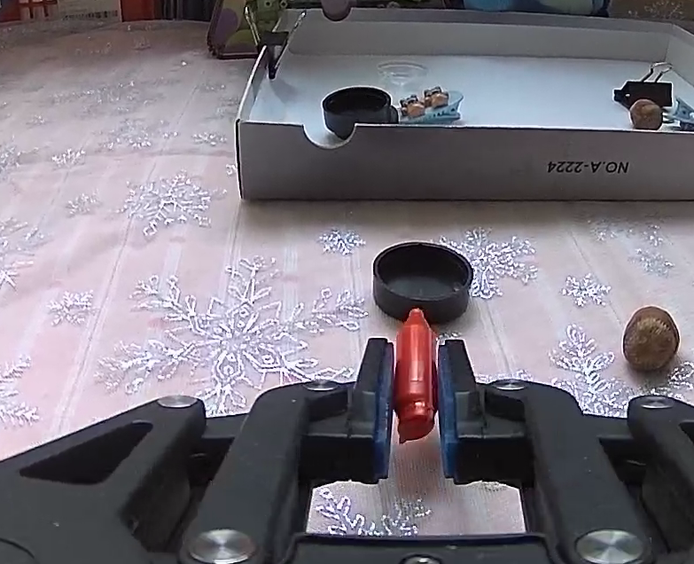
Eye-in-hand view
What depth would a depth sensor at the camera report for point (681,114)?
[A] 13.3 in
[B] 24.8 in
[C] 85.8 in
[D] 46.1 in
A

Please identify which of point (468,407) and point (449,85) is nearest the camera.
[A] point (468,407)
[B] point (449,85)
A

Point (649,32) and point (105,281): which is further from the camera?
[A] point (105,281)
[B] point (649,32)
B

